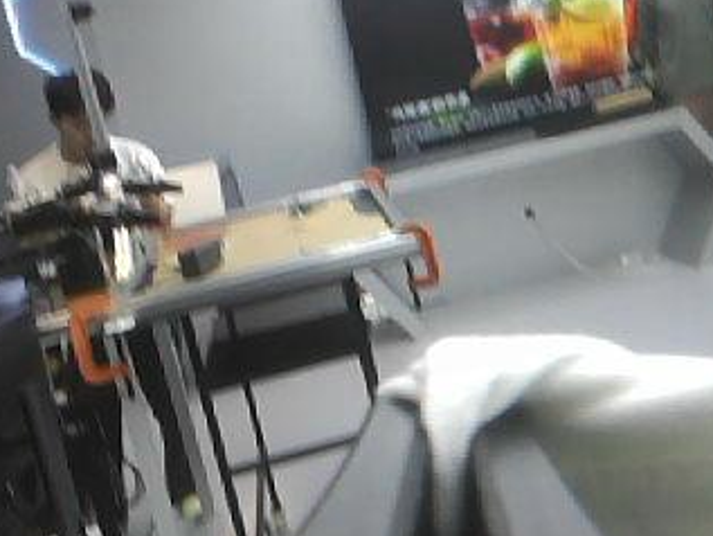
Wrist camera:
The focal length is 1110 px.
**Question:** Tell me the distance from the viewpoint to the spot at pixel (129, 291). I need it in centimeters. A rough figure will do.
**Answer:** 277 cm, roughly.

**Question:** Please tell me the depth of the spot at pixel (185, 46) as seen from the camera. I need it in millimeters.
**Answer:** 4633 mm or so.

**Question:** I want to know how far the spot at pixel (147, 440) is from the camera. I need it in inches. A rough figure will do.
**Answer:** 119 in.

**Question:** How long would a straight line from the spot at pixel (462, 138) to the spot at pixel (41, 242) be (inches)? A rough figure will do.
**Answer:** I get 90 in.

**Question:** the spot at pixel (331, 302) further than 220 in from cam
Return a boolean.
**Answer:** False

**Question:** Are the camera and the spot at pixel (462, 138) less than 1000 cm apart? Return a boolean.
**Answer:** True

